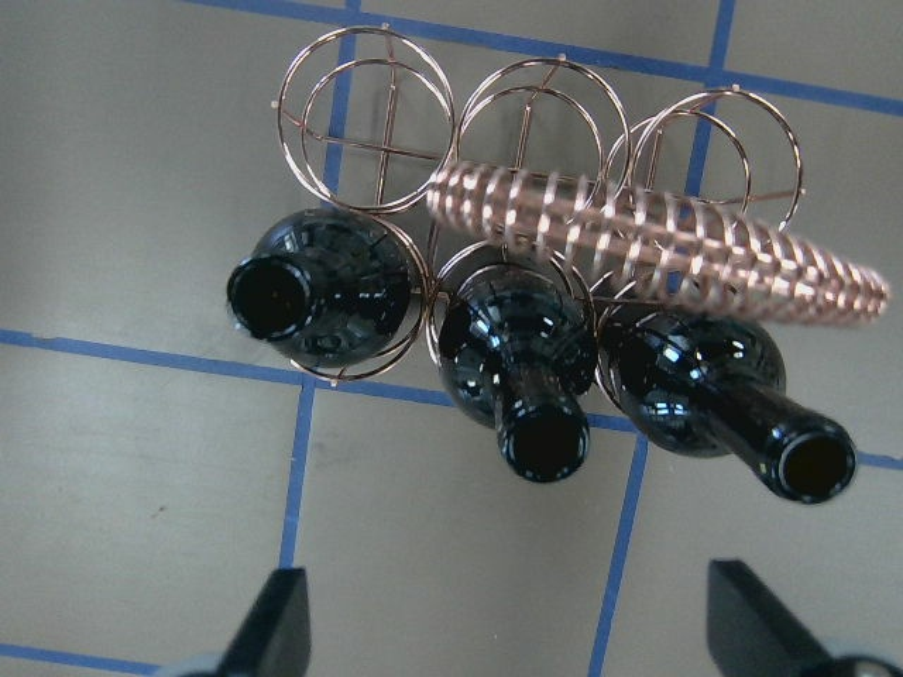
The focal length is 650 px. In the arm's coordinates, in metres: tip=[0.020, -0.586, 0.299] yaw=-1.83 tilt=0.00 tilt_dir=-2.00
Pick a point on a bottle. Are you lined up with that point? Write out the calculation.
Bottle: pixel (515, 339)
Going straight down, the gripper lands at: (471, 382)
Error right in the image ≈ 0.013 m
Error up in the image ≈ 0.048 m
Image right, in the arm's axes = (cos(yaw), sin(yaw)) = (cos(-1.83), sin(-1.83)) = (-0.256, -0.967)
Image up, in the arm's axes = (-sin(yaw), cos(yaw)) = (0.967, -0.256)
Move = error right × image right + error up × image up = 0.013 × (-0.256, -0.967) + 0.048 × (0.967, -0.256) = (0.043, -0.025) m
Goal = tip + move = (0.020, -0.586) + (0.043, -0.025) = (0.063, -0.611) m
Length of the move = √(0.043² + (-0.025)²) = 0.050 m
Lined up (within 0.02 m)? 0.050 ≥ 0.02, so no
